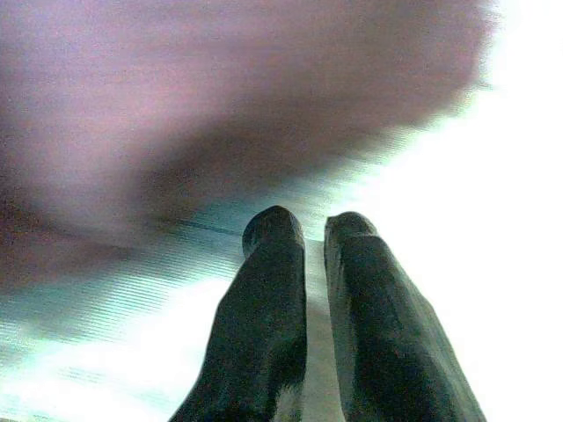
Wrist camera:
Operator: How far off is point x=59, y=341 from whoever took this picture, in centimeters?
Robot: 9.7cm.
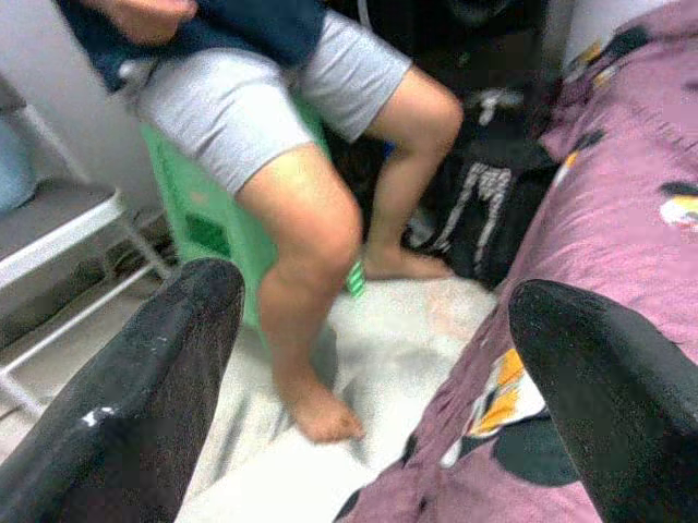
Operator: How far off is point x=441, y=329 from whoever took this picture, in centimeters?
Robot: 100.9cm.
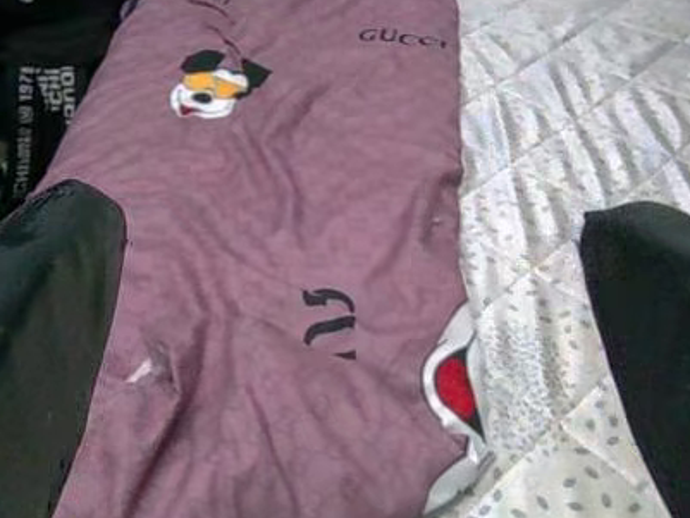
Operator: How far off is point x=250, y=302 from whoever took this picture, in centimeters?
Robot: 52.1cm.
